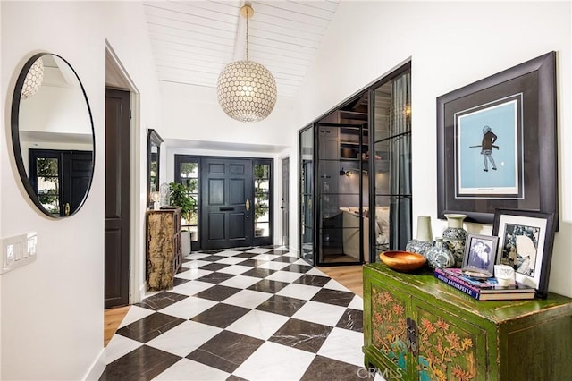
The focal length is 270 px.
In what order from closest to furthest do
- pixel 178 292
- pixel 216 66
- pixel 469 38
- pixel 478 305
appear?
1. pixel 478 305
2. pixel 469 38
3. pixel 178 292
4. pixel 216 66

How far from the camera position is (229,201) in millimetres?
5871

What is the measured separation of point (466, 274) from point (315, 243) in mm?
3086

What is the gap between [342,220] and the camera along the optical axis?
15.2ft

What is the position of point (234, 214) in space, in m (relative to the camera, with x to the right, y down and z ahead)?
(-1.11, 0.51, 5.91)

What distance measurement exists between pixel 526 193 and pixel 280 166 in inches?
196

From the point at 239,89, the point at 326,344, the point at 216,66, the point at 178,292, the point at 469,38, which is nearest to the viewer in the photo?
the point at 469,38

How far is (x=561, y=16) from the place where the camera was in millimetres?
1307

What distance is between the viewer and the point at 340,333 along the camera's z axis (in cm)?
232

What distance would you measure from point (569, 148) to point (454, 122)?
655 millimetres

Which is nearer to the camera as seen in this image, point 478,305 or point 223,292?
point 478,305

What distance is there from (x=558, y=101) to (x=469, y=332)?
3.77 ft

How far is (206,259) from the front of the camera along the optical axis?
4.92 meters

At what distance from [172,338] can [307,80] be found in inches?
165

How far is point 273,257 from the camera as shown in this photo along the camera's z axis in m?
5.08

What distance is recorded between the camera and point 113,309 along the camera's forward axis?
2846 mm

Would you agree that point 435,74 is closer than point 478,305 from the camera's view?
No

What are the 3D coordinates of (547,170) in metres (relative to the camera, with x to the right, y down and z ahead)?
(1.26, -0.10, 1.32)

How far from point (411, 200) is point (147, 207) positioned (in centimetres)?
303

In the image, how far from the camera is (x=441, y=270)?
151 centimetres

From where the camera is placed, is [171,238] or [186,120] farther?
[186,120]

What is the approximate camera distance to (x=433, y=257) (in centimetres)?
164

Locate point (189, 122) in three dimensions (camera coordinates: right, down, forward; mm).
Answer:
(-1712, -1207, 4832)
